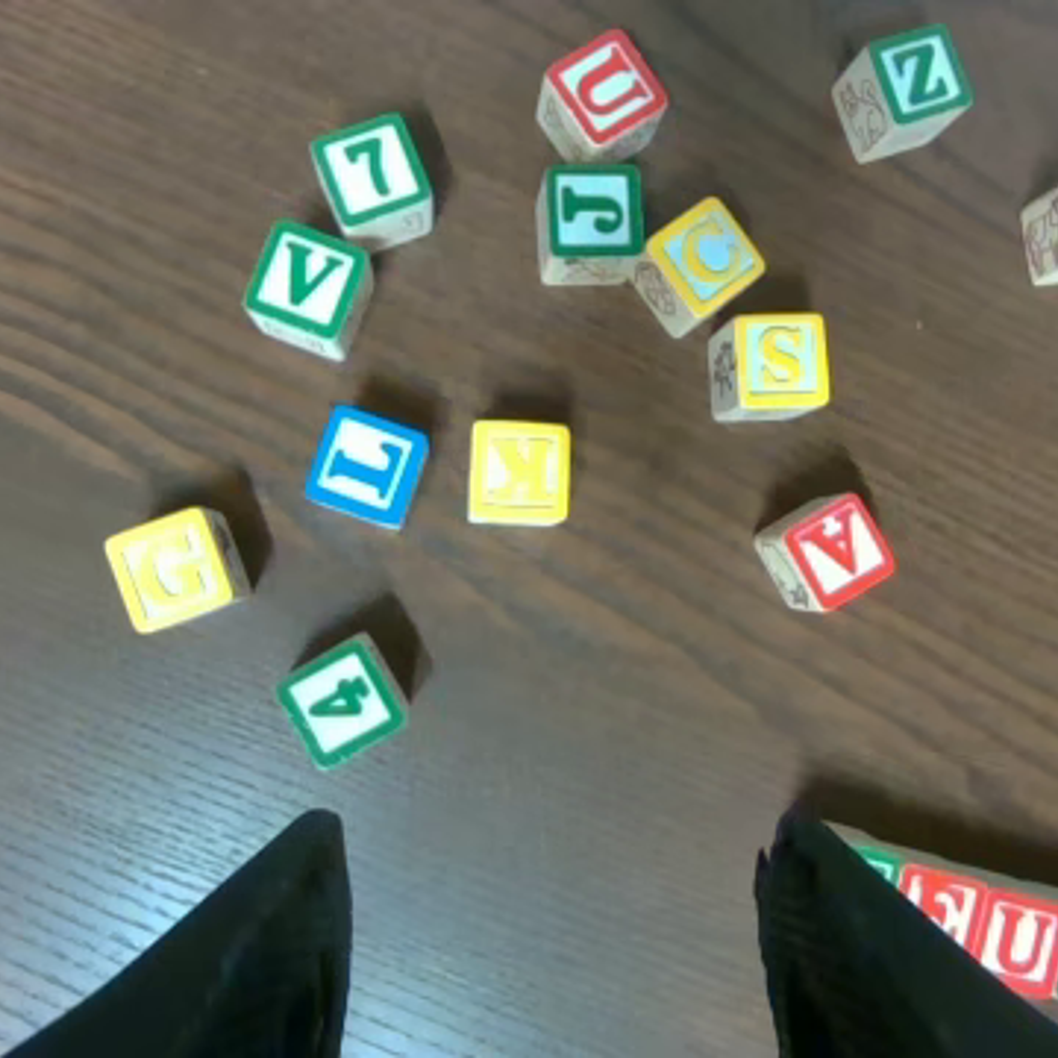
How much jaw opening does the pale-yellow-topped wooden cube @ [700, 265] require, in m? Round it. 0.04 m
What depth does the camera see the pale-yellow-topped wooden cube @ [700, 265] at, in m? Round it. 0.30 m
